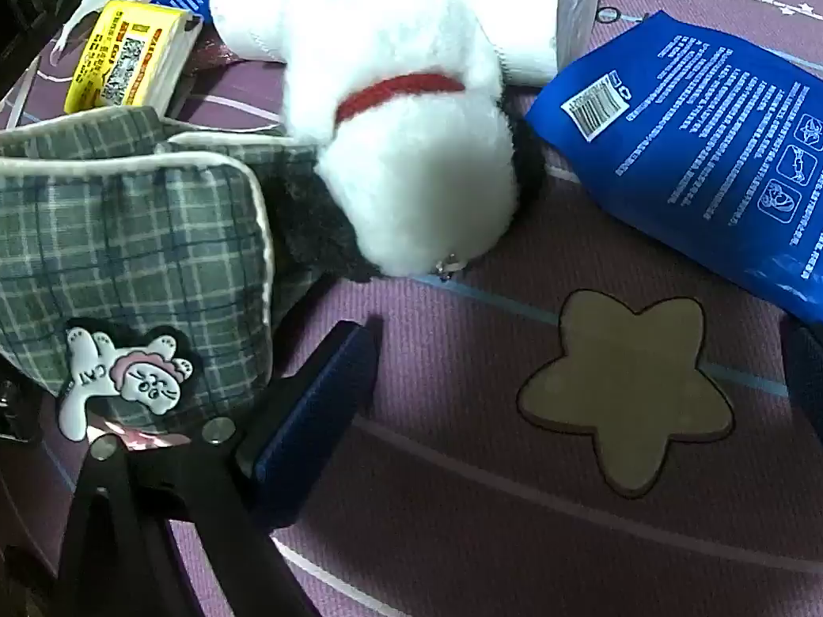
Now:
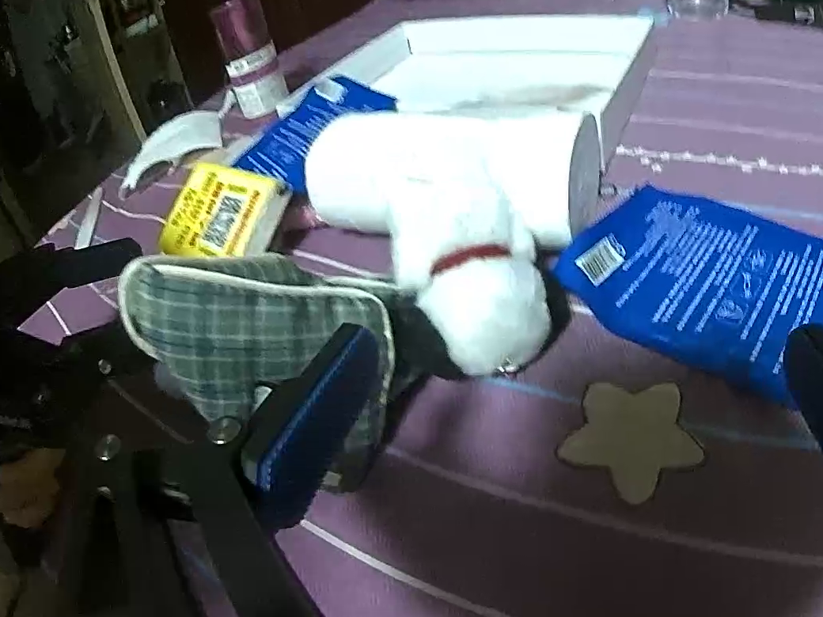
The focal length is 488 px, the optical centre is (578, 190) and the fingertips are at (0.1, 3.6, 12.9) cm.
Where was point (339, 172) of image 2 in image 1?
out of view
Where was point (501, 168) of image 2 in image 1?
out of view
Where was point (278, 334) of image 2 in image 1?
[80, 243]
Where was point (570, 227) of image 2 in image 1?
[557, 53]
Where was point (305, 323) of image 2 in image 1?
[123, 218]
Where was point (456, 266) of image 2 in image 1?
[372, 106]
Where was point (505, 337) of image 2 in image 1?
[447, 217]
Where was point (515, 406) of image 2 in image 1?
[463, 324]
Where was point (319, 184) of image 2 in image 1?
[223, 6]
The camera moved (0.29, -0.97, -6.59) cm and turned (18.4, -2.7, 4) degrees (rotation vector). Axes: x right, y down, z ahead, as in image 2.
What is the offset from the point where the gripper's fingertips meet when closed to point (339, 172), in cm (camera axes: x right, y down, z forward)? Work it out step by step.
Match in image 1: out of view, so can't triangulate
Depth ≈ 21.9 cm
Right of the camera ≈ -11.7 cm
Down from the camera ≈ -0.9 cm
From the fingertips = (right, down, depth) − fingertips = (-11.7, -0.9, 21.9) − (0.1, 3.6, 12.9) = (-11.8, -4.5, 9.0) cm
Between the fingers? no
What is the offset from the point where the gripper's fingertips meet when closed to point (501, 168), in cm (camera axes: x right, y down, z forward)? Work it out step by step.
Match in image 1: out of view, so can't triangulate
Depth ≈ 20.3 cm
Right of the camera = (x − centre x) × depth / focal length = (501 − 578) × 20.3 / 488 = -3.2 cm
Down from the camera = (y − centre y) × depth / focal length = (168 − 190) × 20.3 / 488 = -0.9 cm
From the fingertips = (right, down, depth) − fingertips = (-3.2, -0.9, 20.3) − (0.1, 3.6, 12.9) = (-3.3, -4.5, 7.4) cm
Between the fingers? no
